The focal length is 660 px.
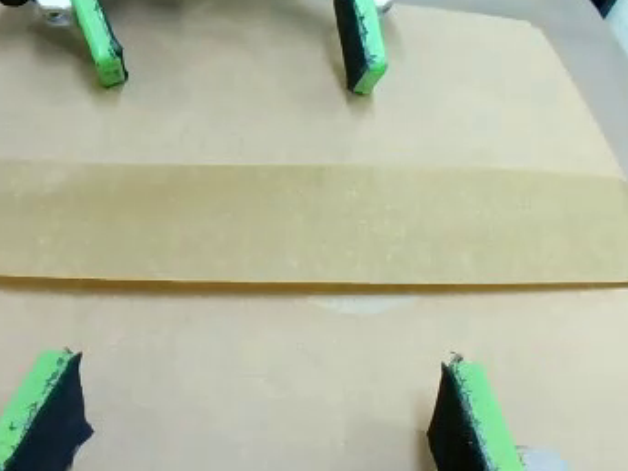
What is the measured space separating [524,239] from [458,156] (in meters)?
0.037

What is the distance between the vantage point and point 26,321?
0.155 metres

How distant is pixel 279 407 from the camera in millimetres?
156

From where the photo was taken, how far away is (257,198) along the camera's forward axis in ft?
0.632

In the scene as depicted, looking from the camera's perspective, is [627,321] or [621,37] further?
[621,37]

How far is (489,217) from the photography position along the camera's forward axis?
205mm

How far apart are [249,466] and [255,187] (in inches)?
3.29

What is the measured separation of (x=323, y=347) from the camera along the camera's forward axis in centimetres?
16.8

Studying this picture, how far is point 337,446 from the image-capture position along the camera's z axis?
0.153 meters

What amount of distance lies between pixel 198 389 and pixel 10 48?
0.147 meters

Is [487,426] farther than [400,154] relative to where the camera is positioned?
No

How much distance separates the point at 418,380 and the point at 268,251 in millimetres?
53

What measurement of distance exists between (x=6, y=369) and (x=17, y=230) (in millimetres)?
43

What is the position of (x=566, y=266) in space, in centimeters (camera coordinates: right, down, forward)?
(7.9, 1.0, 19.8)

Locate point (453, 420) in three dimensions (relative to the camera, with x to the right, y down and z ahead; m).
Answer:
(0.029, 0.037, 0.131)

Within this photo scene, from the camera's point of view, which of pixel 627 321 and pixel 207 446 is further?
pixel 627 321

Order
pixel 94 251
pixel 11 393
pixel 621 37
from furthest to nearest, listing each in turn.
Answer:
pixel 621 37
pixel 94 251
pixel 11 393

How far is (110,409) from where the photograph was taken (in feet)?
0.479

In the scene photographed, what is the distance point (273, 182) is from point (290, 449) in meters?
0.082

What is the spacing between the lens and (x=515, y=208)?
0.688 ft

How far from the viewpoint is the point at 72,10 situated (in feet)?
0.648

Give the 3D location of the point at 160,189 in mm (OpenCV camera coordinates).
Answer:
(-44, -13, 188)

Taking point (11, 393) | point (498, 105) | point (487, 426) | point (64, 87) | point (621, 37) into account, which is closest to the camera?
point (487, 426)
